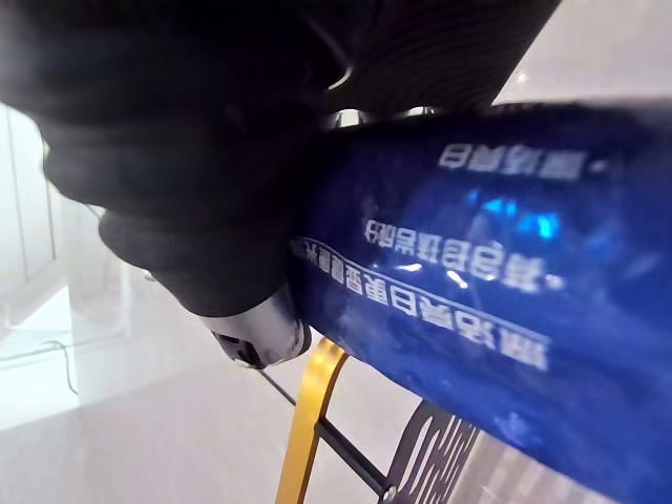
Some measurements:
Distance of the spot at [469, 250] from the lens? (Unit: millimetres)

approx. 55 millimetres

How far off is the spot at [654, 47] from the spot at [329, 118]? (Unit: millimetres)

approx. 186 millimetres

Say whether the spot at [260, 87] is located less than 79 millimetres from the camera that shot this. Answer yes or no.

yes

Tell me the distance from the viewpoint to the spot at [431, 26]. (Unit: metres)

approx. 0.051 metres

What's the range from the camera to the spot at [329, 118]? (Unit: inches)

approx. 2.7 inches

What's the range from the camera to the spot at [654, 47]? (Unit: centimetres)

approx. 14.4 centimetres

